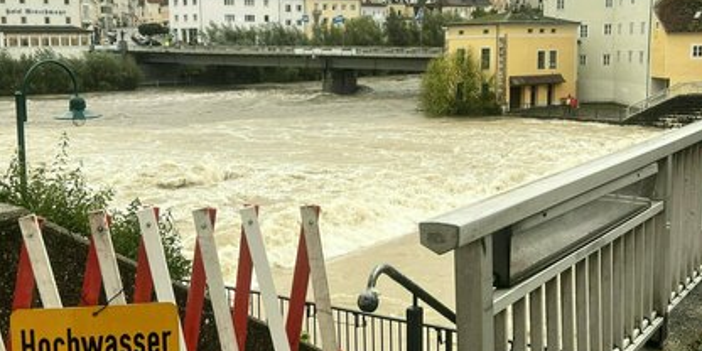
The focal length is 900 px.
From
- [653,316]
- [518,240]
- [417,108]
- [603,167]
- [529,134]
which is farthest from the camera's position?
[417,108]

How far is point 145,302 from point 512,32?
60150mm

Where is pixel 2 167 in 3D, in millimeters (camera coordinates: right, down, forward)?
(-12909, -280, 33209)

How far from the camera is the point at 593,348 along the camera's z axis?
3903 mm

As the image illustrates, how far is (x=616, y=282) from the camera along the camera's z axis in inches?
160

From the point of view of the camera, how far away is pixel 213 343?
196 inches

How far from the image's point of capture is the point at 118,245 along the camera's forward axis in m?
11.1

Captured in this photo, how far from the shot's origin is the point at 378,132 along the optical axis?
1903 inches

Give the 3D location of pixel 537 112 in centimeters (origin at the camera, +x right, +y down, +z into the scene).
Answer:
(1198, -407, 5813)

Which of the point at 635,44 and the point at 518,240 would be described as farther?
the point at 635,44

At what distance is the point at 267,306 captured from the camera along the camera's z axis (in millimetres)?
3154

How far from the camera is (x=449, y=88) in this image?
5776 cm

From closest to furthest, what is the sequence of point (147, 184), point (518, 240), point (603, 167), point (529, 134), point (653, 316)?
point (518, 240)
point (603, 167)
point (653, 316)
point (147, 184)
point (529, 134)

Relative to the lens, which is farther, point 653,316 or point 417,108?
point 417,108

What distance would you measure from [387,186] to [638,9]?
38100 mm

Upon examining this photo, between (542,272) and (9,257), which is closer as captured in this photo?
(542,272)

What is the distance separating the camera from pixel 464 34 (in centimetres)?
6219

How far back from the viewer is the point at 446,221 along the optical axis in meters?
2.71

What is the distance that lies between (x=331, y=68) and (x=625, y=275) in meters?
72.0

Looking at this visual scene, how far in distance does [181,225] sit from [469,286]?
72.8ft

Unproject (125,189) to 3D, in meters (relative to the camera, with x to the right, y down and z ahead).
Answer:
(-7.61, 0.48, 30.38)

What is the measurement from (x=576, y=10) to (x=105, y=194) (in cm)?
5945

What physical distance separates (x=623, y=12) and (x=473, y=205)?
2581 inches
